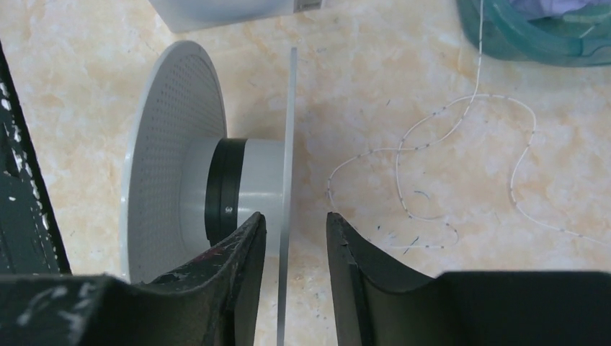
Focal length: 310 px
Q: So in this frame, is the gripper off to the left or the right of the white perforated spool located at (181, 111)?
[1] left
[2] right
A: 2
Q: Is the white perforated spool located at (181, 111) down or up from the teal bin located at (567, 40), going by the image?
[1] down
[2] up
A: 1
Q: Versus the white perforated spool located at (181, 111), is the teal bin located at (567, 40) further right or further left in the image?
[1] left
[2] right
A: 2
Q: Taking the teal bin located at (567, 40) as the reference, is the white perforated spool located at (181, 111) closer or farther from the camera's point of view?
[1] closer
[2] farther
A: 1
